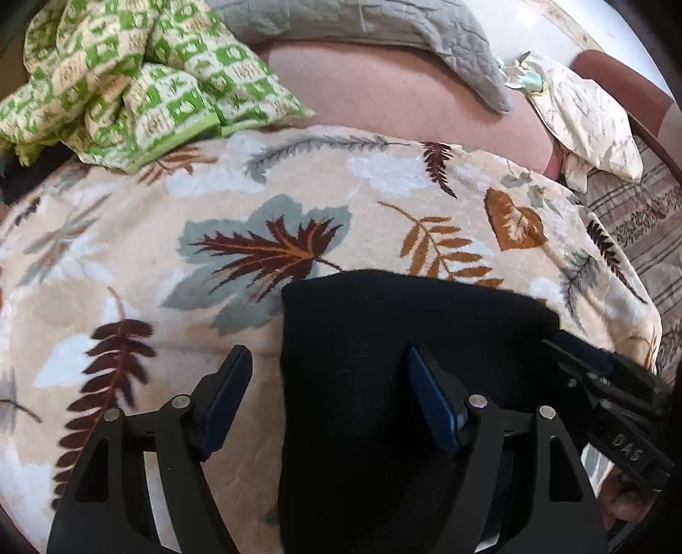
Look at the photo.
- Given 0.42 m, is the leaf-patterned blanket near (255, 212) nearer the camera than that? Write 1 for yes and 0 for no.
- 1
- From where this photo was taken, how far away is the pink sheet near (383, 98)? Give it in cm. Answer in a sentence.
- Along the camera's viewing axis, the pink sheet near (383, 98) is 36.0 cm out.
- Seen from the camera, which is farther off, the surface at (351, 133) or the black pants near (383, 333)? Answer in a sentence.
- Of the surface at (351, 133) and the black pants near (383, 333), the one farther from the camera is the surface at (351, 133).
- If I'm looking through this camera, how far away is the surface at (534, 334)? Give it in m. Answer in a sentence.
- The z-distance from the camera to the surface at (534, 334) is 0.127 m.
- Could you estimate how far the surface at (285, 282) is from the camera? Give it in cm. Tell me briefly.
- The surface at (285, 282) is at a depth of 18.5 cm.
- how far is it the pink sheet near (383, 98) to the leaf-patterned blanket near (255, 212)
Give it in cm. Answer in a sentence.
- Between the pink sheet near (383, 98) and the leaf-patterned blanket near (255, 212), the distance is 32.1 cm.
